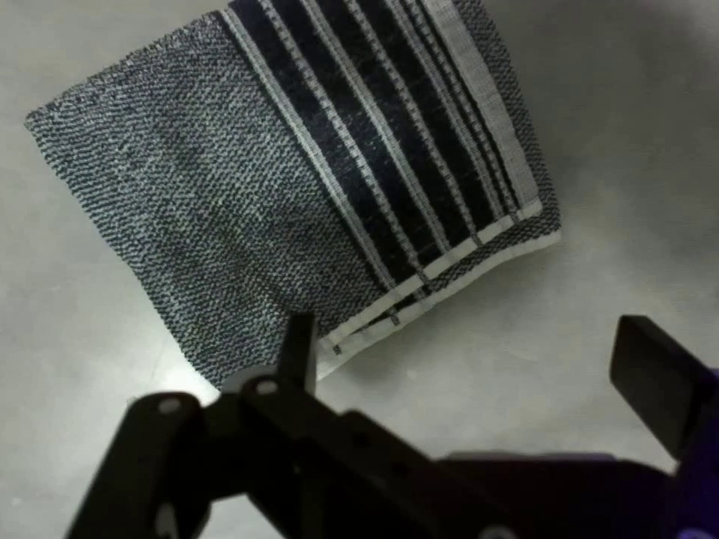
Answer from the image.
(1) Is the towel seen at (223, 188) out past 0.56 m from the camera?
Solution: No
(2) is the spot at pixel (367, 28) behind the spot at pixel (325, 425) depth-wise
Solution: Yes
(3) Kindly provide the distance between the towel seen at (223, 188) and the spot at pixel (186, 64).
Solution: About 0.074 m apart.
